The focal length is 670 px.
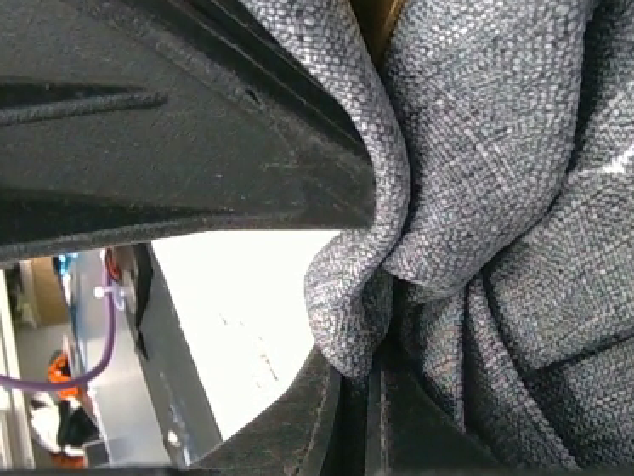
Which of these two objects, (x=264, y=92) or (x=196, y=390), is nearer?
(x=264, y=92)

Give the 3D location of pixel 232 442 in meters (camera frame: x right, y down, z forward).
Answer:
(-0.011, 0.027, 0.089)

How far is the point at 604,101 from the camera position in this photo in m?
0.085

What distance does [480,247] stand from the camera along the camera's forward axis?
9.8 cm

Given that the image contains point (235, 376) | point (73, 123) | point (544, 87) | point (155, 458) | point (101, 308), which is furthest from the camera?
point (101, 308)

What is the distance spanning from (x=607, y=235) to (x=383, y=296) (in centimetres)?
4.0

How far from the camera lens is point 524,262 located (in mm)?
103

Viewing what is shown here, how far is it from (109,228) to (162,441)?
1.308ft

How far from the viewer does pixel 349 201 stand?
100mm

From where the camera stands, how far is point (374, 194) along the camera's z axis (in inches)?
3.85

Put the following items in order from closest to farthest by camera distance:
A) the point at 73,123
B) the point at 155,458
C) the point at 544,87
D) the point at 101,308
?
1. the point at 544,87
2. the point at 73,123
3. the point at 155,458
4. the point at 101,308

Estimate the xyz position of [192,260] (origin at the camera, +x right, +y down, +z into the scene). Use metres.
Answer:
(-0.057, 0.011, 0.321)

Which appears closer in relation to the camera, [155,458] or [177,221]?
[177,221]

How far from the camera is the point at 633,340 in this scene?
92mm

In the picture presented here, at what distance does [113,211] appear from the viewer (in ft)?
0.361

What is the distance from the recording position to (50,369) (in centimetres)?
224.1

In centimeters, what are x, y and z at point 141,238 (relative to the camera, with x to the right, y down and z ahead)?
(-2.7, 0.0, 11.0)

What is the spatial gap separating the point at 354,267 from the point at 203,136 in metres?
0.030

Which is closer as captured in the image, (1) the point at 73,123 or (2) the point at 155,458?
(1) the point at 73,123

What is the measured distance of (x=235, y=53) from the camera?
0.092 metres

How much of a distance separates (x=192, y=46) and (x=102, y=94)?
0.052 ft

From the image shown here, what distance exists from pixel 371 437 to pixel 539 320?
0.034m
